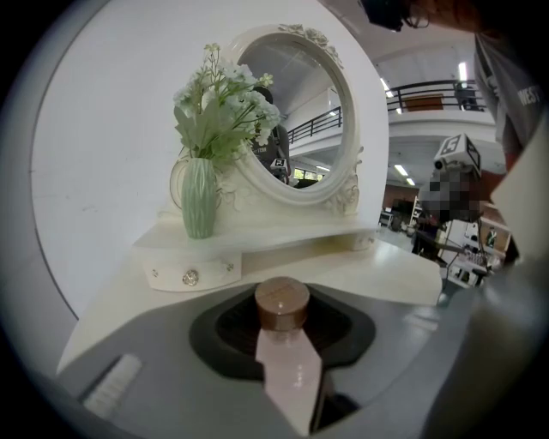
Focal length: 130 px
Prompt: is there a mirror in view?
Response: Yes, an oval one.

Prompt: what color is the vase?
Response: The vase is pale green.

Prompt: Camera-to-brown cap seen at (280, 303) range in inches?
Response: Around 3.0in

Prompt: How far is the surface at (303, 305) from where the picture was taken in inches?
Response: Around 3.0in

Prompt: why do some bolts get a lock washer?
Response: A lock washer helps keep the fastener from working loose under vibration.

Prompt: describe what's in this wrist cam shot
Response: A fisheye view of a cream dressing table with an ornate oval mirror and a vase of flowers, with a bottle with a brown cap by the gripper in front and a large indoor space at the right.

